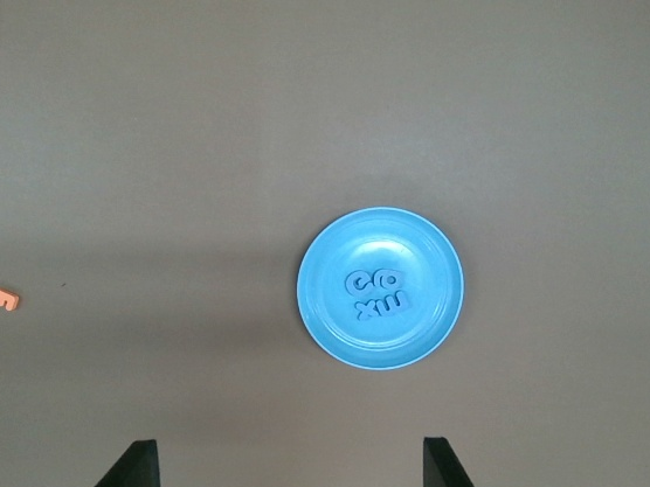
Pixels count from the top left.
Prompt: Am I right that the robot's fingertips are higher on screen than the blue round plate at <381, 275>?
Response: no

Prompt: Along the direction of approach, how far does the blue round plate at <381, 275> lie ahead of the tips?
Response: around 392 mm

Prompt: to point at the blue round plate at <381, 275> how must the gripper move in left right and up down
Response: right by 89 mm, then up by 23 mm

